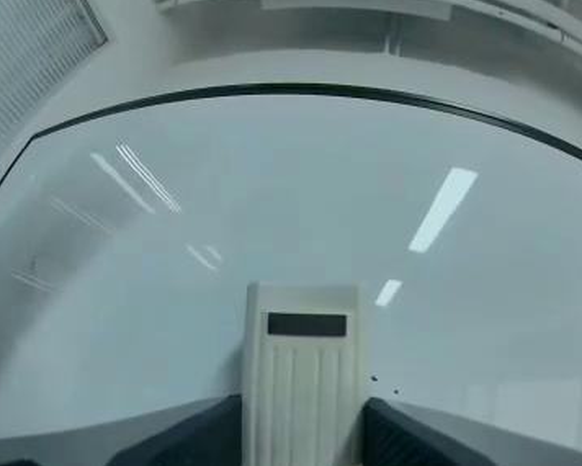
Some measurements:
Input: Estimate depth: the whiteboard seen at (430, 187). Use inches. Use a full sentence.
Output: Along the camera's viewing axis, the whiteboard seen at (430, 187) is 7.2 in out.
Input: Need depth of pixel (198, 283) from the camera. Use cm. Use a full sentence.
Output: Pixel (198, 283) lies at roughly 17.0 cm from the camera.
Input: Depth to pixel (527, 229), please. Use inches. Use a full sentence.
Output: Seen from the camera, pixel (527, 229) lies at a depth of 6.0 in.
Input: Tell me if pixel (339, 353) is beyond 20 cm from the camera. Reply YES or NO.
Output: NO
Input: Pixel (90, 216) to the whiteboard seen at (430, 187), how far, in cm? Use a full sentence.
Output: The Euclidean distance from pixel (90, 216) to the whiteboard seen at (430, 187) measures 33.2 cm.
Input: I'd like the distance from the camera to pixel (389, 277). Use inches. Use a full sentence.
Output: From the viewpoint of this photo, pixel (389, 277) is 5.9 in away.
